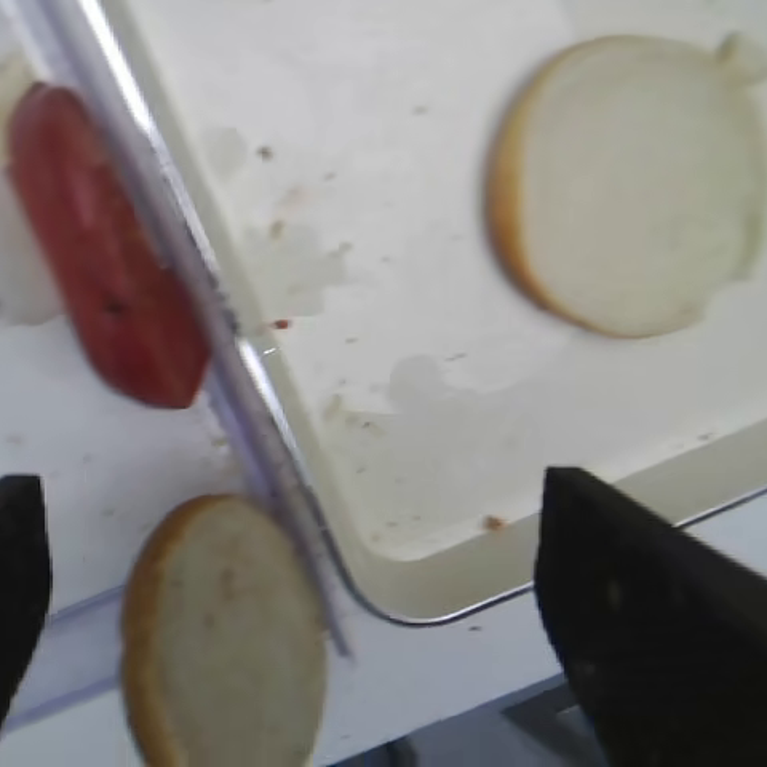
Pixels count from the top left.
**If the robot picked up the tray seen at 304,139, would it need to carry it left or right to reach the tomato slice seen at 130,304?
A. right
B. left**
B. left

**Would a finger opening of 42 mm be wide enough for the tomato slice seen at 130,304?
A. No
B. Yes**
B. Yes

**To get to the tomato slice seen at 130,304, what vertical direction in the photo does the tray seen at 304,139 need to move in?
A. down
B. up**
A. down

